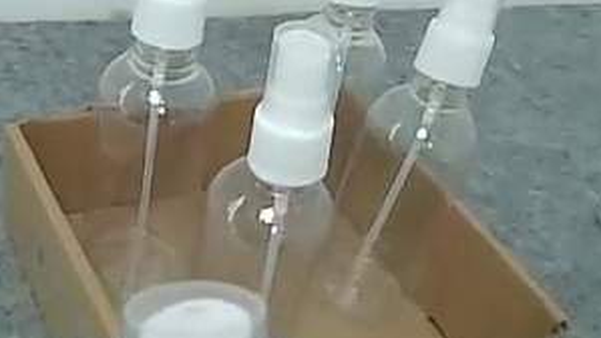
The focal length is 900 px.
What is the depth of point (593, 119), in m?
0.508
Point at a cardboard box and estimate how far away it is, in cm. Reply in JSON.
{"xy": [453, 312], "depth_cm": 35.4}
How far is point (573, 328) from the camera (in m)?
0.379
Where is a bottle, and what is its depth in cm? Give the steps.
Location: (155, 91)
Edge pixels: (99, 98), (213, 110)
Apparent span = sqrt((213 - 99)^2 + (110 - 98)^2) = 115 px
Actual span ≈ 3.8 cm
Distance from the camera = focal length * actual span / apparent span = 900 * 3.8 / 115 = 29.7 cm
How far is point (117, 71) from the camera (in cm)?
29.5
